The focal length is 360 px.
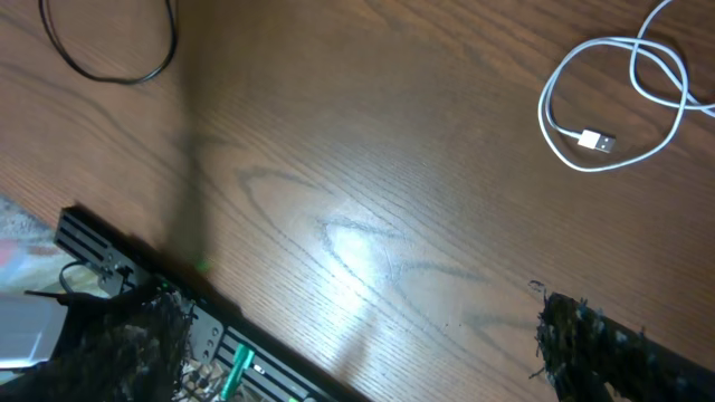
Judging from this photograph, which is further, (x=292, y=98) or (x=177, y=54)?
(x=177, y=54)

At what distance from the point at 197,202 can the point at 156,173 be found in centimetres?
7.1

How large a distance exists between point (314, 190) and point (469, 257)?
180 mm

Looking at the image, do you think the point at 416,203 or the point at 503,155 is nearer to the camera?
the point at 503,155

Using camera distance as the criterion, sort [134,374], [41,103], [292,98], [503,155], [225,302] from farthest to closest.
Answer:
[41,103] → [225,302] → [292,98] → [503,155] → [134,374]

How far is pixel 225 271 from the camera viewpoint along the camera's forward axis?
0.461m

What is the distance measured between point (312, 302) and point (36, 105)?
1.625 feet

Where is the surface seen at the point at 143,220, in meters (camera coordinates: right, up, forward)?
(-0.286, -0.029, 0.490)

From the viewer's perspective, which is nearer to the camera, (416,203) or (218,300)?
(416,203)

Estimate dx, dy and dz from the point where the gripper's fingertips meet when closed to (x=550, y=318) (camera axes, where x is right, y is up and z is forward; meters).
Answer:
(0.048, 0.006, -0.008)

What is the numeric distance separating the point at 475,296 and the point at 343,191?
0.573 feet

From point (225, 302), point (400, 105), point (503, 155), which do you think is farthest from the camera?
point (225, 302)

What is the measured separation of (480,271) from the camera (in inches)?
14.30

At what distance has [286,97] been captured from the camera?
40.0 cm

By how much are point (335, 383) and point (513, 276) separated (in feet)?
0.798

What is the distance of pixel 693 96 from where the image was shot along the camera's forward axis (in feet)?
0.958

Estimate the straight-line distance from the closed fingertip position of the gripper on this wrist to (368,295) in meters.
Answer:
0.319

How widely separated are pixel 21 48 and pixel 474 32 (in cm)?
61.5

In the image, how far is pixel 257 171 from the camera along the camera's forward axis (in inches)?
16.73

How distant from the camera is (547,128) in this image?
1.073ft

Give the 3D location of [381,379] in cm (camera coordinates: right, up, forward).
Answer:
(3.2, -20.7, 41.5)

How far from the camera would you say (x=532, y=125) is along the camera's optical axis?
331 millimetres

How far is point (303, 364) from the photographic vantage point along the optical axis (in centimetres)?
44.1

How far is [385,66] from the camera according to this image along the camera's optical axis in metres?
0.363

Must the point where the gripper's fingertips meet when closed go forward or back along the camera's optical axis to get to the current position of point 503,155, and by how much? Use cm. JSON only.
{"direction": "forward", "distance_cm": 24.7}

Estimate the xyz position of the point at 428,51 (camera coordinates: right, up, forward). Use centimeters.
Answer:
(7.2, 14.2, 34.9)

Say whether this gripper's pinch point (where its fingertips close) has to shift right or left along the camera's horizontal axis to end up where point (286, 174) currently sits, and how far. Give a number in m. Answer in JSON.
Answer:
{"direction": "left", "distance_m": 0.077}
